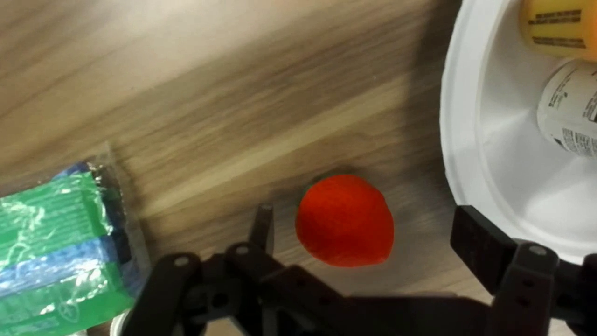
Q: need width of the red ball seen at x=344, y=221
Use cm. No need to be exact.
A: 4 cm
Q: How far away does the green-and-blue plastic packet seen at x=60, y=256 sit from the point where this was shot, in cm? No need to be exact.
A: 15 cm
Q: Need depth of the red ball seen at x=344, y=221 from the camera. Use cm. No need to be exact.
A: 14 cm
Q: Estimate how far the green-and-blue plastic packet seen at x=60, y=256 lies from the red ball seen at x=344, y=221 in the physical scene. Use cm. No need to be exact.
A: 12 cm
